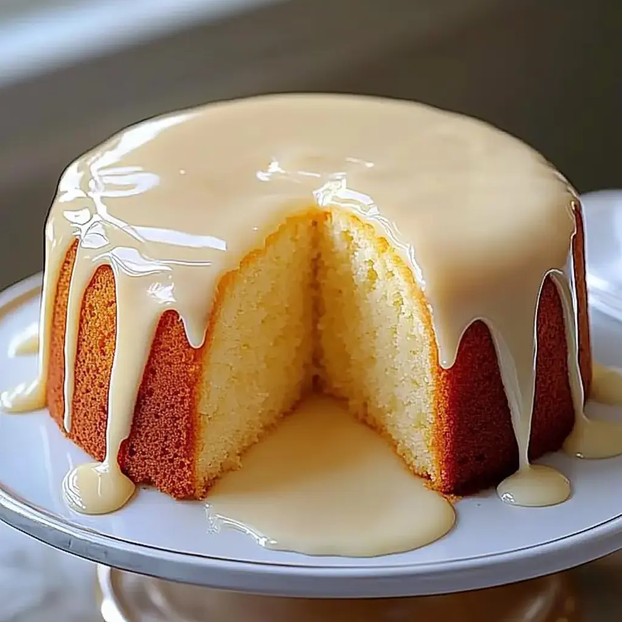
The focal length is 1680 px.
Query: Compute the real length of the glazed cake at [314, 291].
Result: In the real world, the longest dimension of the glazed cake at [314, 291] is about 19.5 cm.
